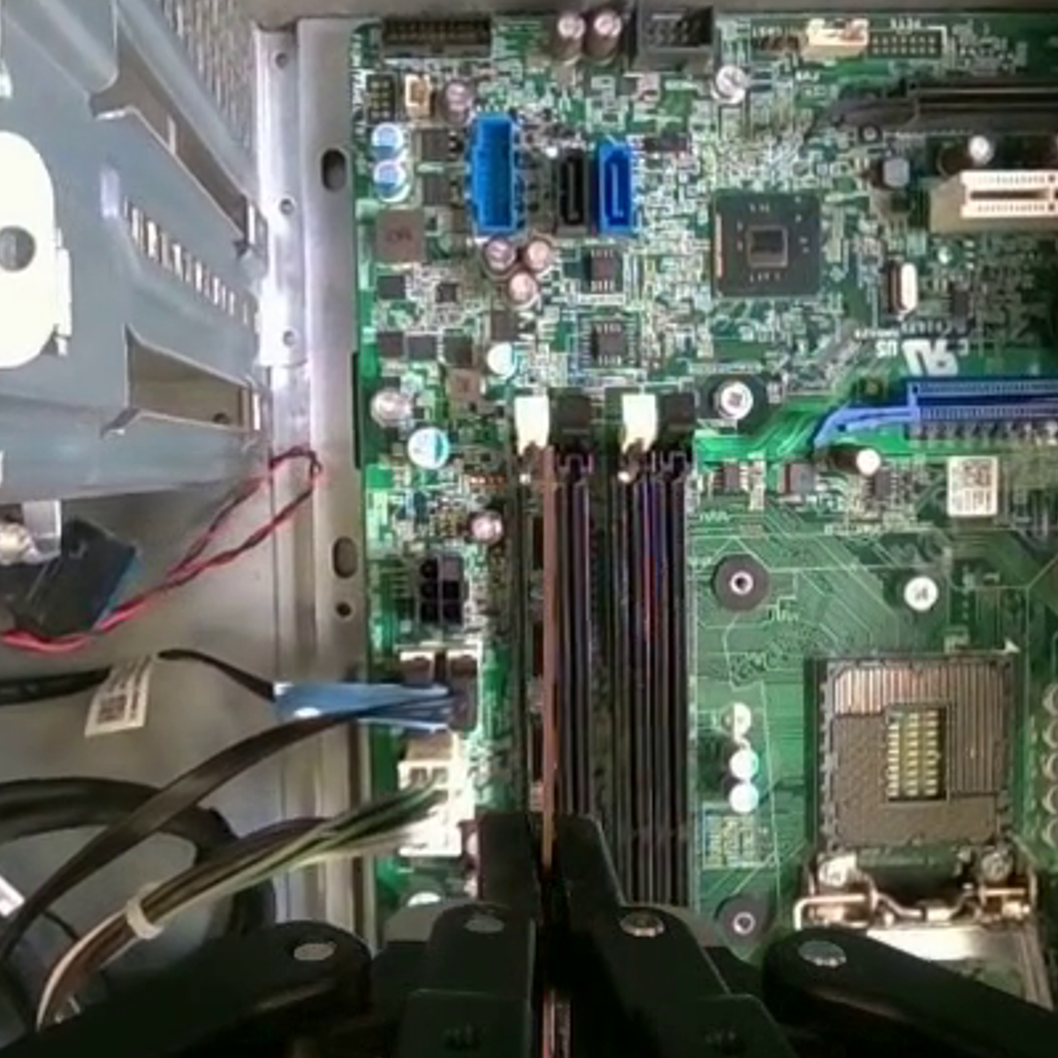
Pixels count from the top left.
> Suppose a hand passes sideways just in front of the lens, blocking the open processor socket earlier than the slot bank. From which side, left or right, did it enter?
right
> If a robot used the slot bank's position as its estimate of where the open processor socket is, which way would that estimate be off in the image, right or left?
left
